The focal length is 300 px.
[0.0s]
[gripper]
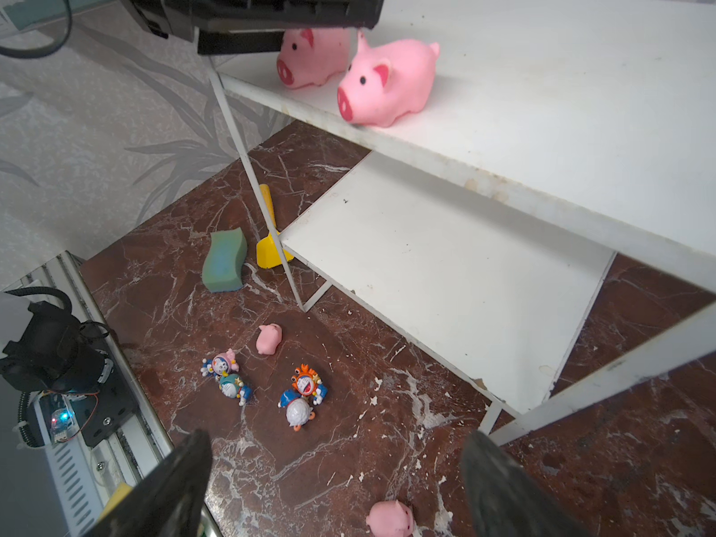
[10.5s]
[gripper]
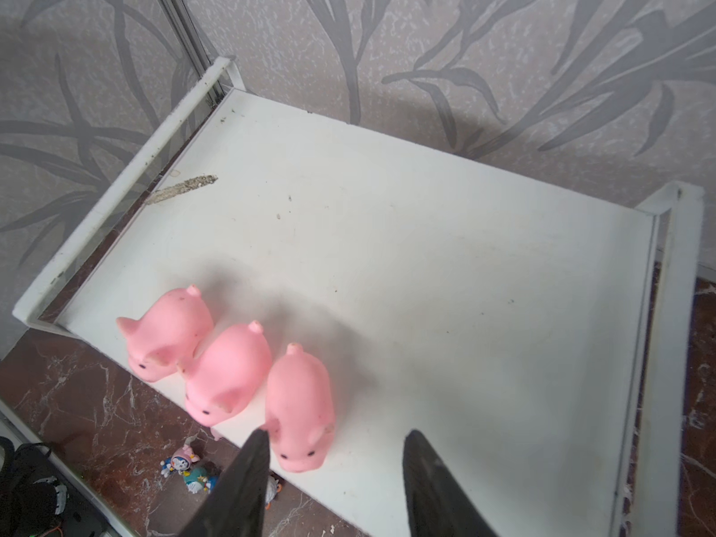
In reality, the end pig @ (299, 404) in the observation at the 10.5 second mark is 3.0 centimetres wide.
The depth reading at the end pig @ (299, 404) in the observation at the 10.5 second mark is 12.7 centimetres.
